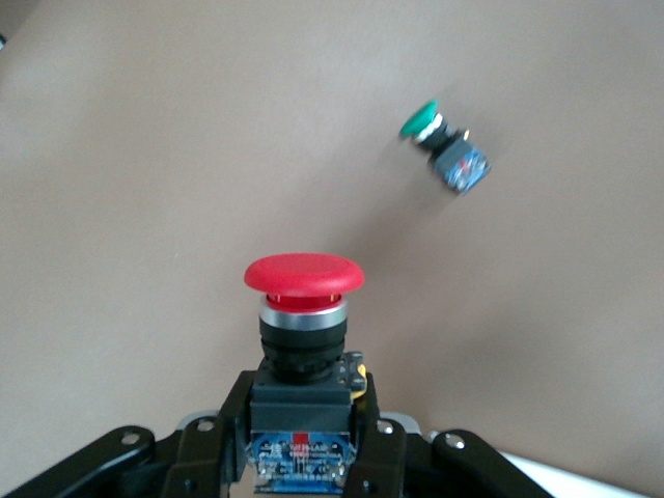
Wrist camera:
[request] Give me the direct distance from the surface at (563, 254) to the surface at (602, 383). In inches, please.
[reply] They're about 5.9 inches apart.
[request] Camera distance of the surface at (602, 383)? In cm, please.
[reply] It's roughly 41.3 centimetres from the lens.
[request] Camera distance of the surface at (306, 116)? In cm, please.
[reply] Roughly 36.4 centimetres.
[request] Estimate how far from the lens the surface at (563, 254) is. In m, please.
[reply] Around 0.382 metres.
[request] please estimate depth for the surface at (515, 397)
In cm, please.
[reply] It's 42.3 centimetres away.
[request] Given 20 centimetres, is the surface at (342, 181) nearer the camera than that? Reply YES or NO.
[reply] NO
